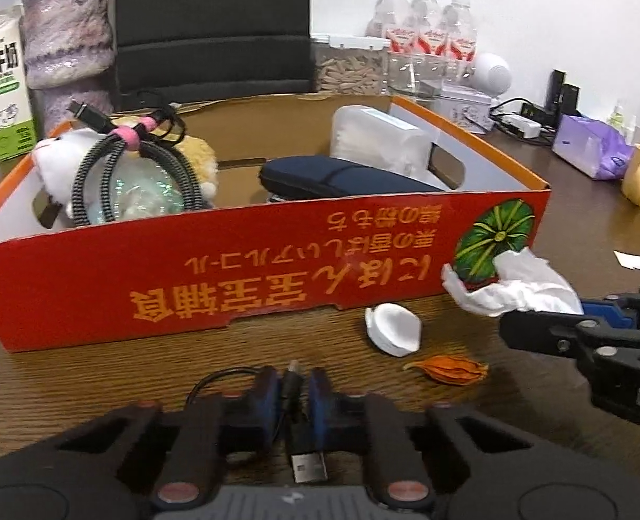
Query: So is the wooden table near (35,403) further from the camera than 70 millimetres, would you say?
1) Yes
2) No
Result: 1) Yes
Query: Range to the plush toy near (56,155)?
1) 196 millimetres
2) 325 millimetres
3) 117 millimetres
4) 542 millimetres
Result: 1) 196 millimetres
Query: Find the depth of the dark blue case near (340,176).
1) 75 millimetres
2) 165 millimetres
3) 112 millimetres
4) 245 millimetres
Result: 4) 245 millimetres
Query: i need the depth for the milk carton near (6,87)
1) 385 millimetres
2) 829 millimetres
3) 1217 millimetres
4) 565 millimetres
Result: 1) 385 millimetres
